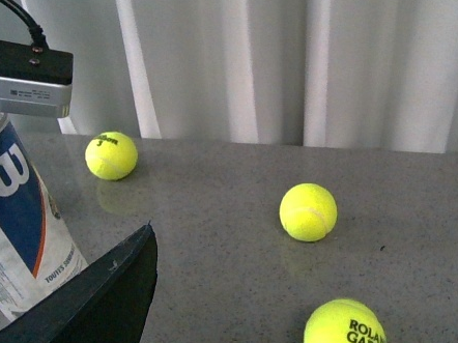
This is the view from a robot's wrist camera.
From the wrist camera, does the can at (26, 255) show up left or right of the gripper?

Left, that's it.

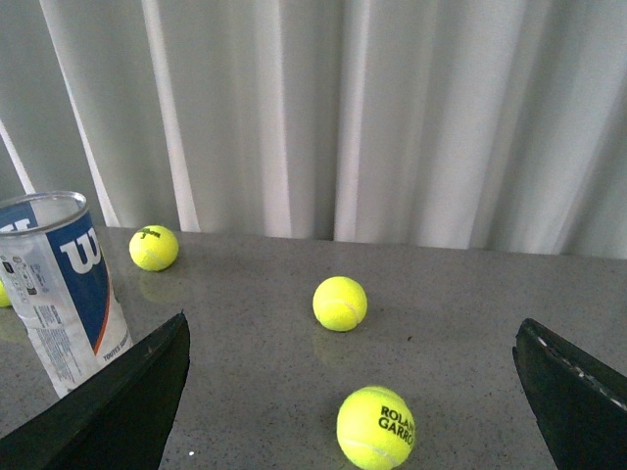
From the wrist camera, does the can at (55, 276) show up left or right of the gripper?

Left, that's it.

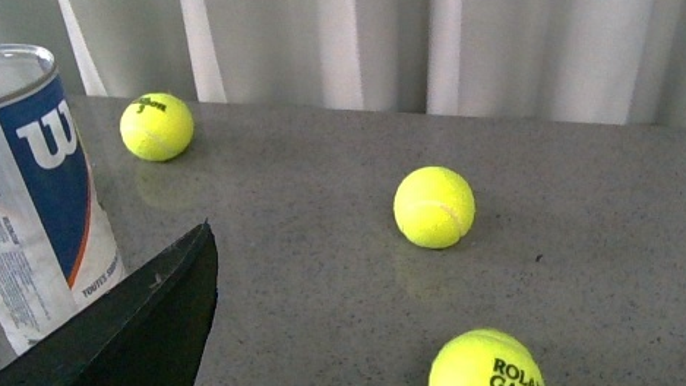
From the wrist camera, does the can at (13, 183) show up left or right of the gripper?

Left, that's it.

